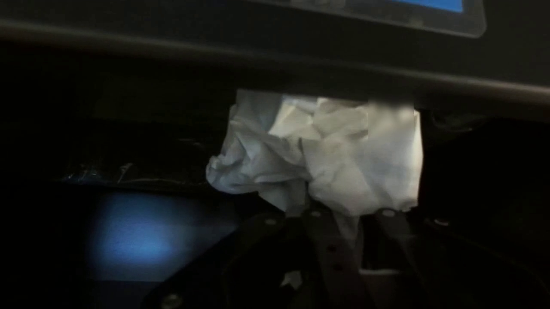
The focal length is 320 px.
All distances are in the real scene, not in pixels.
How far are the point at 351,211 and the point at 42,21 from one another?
0.114 m

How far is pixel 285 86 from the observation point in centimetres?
9.1

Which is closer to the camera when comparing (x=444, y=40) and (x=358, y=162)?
(x=444, y=40)

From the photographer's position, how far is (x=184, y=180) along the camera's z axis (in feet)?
1.485

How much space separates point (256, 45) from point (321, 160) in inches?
2.37

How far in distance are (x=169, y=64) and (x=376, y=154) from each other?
8.4cm

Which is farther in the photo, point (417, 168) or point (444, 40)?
point (417, 168)

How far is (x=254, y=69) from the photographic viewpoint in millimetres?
83

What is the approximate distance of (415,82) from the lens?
0.291ft

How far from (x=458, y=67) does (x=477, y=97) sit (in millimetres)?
12

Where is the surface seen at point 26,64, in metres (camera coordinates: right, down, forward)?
(-0.065, -0.024, 0.082)

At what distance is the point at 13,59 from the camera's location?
8.0 cm

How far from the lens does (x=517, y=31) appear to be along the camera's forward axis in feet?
0.315

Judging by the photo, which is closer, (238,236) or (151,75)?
(151,75)

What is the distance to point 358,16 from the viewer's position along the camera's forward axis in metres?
0.087

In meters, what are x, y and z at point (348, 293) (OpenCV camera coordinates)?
(0.018, 0.033, 0.077)

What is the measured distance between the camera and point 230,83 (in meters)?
0.089
